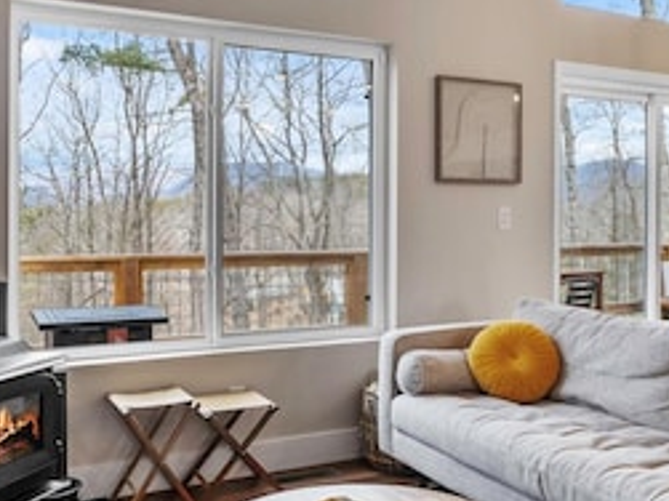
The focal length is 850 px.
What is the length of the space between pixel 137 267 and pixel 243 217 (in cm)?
55

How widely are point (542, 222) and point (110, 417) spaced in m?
2.57

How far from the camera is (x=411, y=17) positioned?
4.28m

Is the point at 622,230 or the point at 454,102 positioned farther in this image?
the point at 622,230

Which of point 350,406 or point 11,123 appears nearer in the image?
point 11,123

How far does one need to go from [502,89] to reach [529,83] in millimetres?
214

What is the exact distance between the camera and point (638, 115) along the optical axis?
5.26 m

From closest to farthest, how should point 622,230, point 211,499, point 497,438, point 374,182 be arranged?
1. point 497,438
2. point 211,499
3. point 374,182
4. point 622,230

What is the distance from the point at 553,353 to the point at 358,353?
104cm

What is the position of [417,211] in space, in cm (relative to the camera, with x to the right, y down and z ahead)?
(43, -20, 434)

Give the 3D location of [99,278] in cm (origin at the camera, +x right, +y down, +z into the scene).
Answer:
(-102, 12, 372)

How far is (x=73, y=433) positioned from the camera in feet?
11.6

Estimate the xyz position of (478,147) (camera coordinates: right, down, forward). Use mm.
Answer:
(769, -551, 4500)

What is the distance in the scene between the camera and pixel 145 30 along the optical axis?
3.74 m

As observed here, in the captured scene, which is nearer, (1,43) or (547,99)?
(1,43)

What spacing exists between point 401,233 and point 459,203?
404mm

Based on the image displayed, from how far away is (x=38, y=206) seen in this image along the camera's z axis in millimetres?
3550

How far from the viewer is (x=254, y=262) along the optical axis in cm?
404

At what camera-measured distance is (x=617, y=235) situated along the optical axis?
521 centimetres

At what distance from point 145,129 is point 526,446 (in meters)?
2.10

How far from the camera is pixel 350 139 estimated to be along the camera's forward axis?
4.25 m

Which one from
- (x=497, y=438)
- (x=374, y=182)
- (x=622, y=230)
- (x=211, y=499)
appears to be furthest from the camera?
(x=622, y=230)

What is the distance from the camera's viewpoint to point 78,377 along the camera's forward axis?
140 inches
